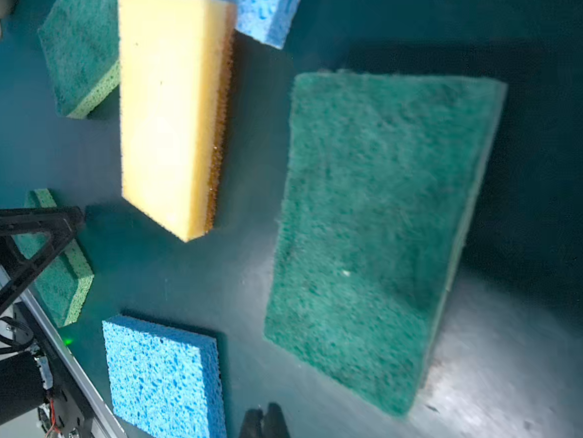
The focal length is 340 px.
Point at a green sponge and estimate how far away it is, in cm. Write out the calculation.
Position in the image: (391, 138)
Edges: (319, 369), (403, 76)
Apparent span = √((403 − 319)² + (369 − 76)²) = 305 px
True span ≈ 11.1 cm
Distance = focal length × true span ÷ apparent span = 340 × 11.1 ÷ 305 = 12.4 cm
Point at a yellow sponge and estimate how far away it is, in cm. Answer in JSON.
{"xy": [175, 28], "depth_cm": 15.8}
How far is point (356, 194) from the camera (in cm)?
12.8
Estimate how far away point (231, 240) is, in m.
0.20
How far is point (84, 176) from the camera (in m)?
0.30
